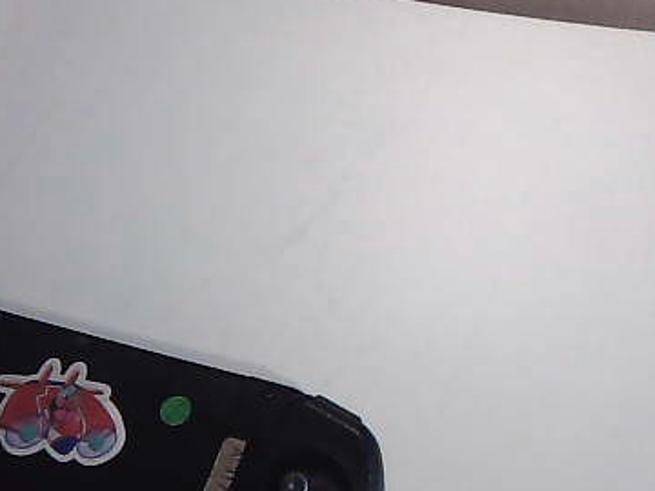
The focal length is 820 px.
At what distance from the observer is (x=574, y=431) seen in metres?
0.29

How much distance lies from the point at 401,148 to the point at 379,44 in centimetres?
5.6

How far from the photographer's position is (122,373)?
0.979ft

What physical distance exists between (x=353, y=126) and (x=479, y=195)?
64 millimetres

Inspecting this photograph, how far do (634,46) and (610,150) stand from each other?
5.5cm

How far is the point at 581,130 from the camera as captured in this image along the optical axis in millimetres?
343

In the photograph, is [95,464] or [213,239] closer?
[95,464]

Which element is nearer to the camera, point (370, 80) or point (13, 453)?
point (13, 453)

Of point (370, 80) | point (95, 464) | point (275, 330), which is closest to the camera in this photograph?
point (95, 464)

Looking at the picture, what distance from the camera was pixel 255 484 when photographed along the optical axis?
0.26 m

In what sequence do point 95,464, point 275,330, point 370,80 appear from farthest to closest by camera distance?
point 370,80 > point 275,330 > point 95,464

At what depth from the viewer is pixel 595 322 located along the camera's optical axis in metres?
0.30

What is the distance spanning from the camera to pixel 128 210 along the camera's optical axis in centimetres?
35.7

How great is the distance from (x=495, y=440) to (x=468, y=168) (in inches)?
4.52

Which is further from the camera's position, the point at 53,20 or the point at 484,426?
the point at 53,20

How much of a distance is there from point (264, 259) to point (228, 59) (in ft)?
0.34

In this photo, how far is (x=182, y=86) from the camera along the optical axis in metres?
0.38

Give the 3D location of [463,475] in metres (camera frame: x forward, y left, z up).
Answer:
(0.289, -0.048, -0.082)

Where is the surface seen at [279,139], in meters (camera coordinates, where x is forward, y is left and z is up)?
(0.361, 0.020, 0.046)

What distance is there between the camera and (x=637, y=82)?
13.71 inches

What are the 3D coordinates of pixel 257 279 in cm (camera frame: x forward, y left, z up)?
(33.4, 2.8, -1.3)

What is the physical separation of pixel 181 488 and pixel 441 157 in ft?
0.55

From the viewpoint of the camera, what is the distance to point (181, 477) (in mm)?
278
